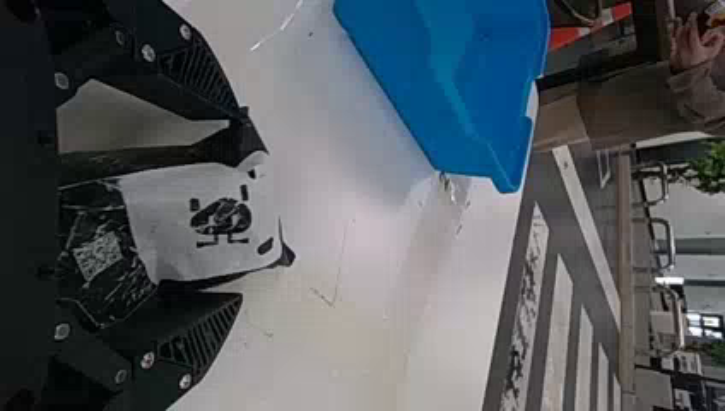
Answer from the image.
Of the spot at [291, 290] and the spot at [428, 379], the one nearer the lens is the spot at [291, 290].
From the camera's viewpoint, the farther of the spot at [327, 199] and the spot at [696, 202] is the spot at [696, 202].
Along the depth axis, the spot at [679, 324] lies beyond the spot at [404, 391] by 588.4 centimetres.
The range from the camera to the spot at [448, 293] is 38.2 centimetres.
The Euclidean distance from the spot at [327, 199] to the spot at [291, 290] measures 6.7 centimetres.
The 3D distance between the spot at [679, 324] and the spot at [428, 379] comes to 804.8 centimetres.
